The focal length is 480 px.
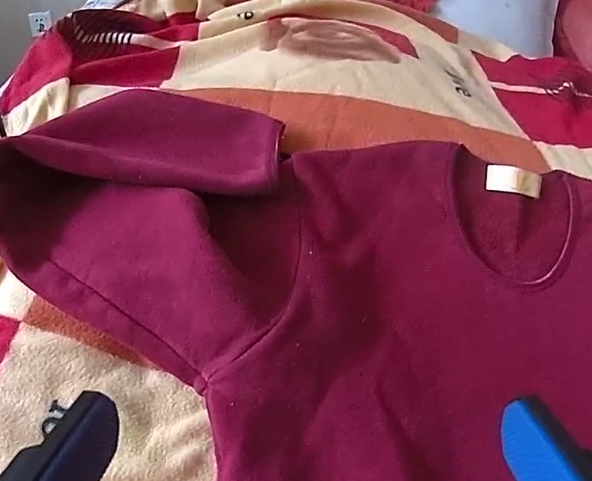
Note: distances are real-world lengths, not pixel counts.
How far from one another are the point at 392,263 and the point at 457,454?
129mm

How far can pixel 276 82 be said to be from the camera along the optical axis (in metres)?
0.39

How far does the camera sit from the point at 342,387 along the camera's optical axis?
23.8 cm

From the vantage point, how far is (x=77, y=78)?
1.243ft

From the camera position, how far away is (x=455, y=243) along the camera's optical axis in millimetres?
315

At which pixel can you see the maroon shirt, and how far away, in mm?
(407,351), 266 mm

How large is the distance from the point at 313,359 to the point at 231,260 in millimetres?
73

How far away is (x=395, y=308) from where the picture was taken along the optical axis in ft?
0.93

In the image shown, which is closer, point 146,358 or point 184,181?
point 146,358

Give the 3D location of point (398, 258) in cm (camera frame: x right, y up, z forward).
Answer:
(6.7, -1.2, 30.8)

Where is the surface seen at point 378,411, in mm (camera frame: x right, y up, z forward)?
(42, -88, 233)

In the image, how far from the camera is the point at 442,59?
1.572 ft

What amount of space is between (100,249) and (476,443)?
0.765ft

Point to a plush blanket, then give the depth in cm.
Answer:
(152, 450), 21.9 cm

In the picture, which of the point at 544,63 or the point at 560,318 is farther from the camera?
the point at 544,63

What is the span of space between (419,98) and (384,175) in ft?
0.37

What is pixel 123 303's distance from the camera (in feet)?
0.78

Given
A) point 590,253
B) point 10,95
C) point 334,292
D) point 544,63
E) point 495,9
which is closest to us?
point 334,292

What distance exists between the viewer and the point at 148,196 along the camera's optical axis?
271 mm
